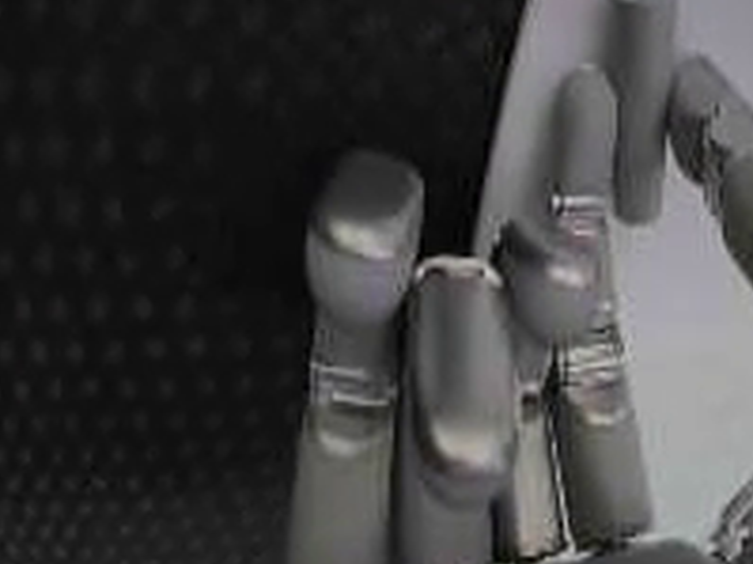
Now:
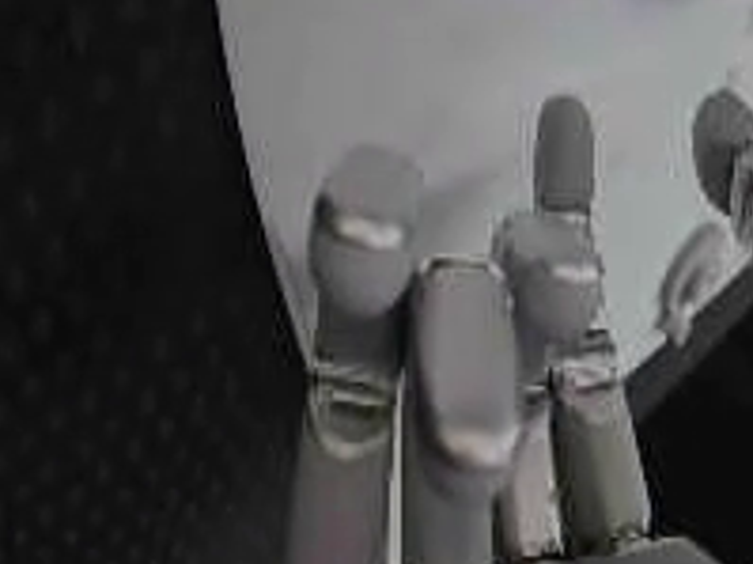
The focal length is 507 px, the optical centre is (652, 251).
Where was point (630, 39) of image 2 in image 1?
out of view
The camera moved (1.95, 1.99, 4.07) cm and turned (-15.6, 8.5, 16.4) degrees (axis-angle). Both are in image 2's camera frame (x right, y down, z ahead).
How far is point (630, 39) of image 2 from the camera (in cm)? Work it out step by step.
Match in image 1: out of view, so can't triangulate
Estimated depth ≈ 18.7 cm
